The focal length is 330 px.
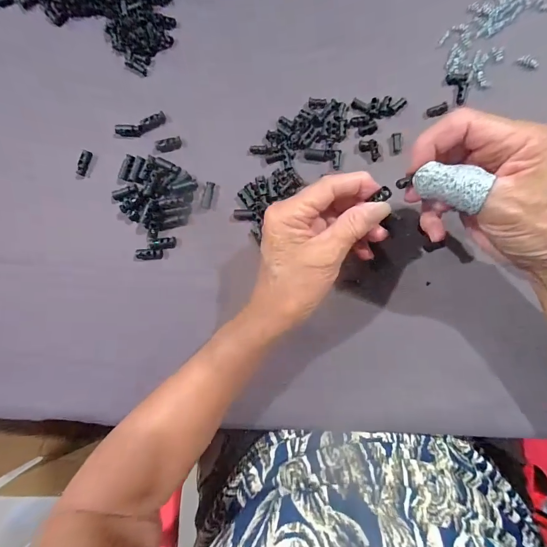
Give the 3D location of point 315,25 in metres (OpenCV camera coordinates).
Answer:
(0.062, -0.365, 0.486)

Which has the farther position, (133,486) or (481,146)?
(133,486)

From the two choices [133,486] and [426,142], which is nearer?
[426,142]

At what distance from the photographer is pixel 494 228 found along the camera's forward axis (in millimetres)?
202

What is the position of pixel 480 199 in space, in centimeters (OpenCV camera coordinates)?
(11.8, -4.2, 18.9)

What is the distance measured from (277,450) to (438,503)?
0.14 m

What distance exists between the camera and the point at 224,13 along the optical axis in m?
0.45

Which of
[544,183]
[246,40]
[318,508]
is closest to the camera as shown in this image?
[544,183]

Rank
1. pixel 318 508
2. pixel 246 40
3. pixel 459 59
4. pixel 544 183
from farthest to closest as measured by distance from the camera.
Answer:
pixel 246 40
pixel 459 59
pixel 318 508
pixel 544 183

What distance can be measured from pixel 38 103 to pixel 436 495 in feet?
1.82

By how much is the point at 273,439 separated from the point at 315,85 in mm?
510

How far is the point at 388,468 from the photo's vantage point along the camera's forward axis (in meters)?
0.26

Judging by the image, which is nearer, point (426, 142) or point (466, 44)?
point (426, 142)

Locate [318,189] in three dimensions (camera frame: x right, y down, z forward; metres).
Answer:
(0.030, -0.057, 0.224)

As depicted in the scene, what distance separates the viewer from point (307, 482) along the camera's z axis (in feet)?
0.86

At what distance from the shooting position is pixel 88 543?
225mm

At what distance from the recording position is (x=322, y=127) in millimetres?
301

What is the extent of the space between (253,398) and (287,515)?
9.5 centimetres

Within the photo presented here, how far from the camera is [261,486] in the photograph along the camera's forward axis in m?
0.29

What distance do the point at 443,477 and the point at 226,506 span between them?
19.8cm

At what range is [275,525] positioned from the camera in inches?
8.71

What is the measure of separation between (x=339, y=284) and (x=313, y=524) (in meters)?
0.18

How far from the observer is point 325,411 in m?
0.29
